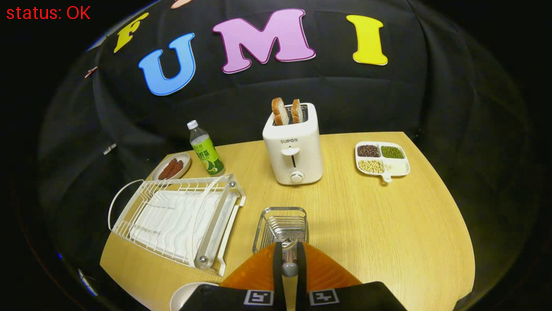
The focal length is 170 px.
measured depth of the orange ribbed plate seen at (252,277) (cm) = 7.5
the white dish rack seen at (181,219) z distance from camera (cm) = 39.4
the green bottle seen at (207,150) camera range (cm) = 48.4
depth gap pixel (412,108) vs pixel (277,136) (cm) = 24.5
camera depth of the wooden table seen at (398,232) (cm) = 23.5
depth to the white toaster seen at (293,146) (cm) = 35.3
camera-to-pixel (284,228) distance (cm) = 28.7
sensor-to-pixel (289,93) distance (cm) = 62.7
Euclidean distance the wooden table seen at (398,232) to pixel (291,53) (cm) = 68.2
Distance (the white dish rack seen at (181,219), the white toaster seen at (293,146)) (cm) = 36.5
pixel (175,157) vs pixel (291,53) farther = pixel (175,157)
